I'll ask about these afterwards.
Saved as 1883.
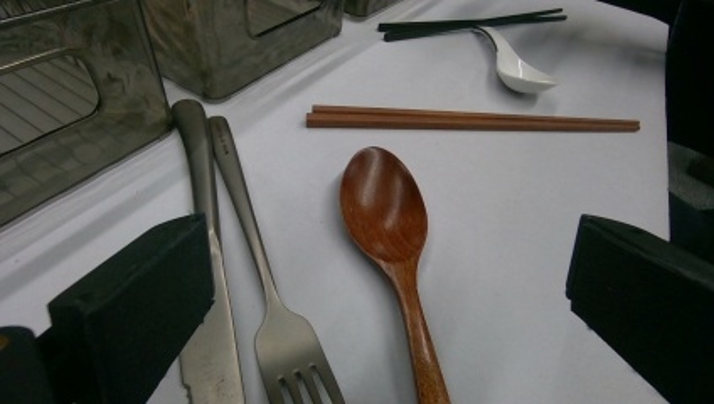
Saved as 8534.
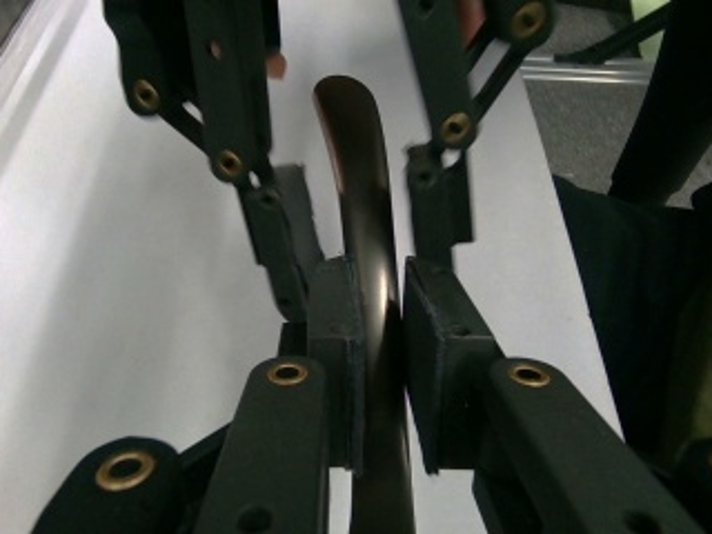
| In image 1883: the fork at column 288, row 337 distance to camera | 0.140 m. |
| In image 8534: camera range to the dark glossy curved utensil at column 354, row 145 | 0.102 m. |
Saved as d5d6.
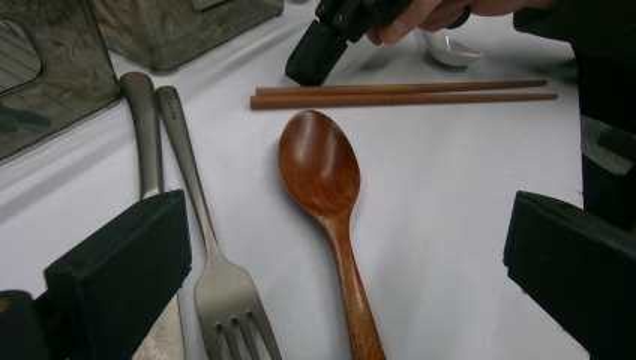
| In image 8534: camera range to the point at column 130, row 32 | 0.095 m. |
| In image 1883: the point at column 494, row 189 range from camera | 0.212 m. |
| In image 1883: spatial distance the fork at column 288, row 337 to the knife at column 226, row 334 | 0.024 m. |
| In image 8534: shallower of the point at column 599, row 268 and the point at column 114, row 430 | The point at column 114, row 430. |
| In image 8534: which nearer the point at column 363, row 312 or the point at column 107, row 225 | The point at column 363, row 312. |
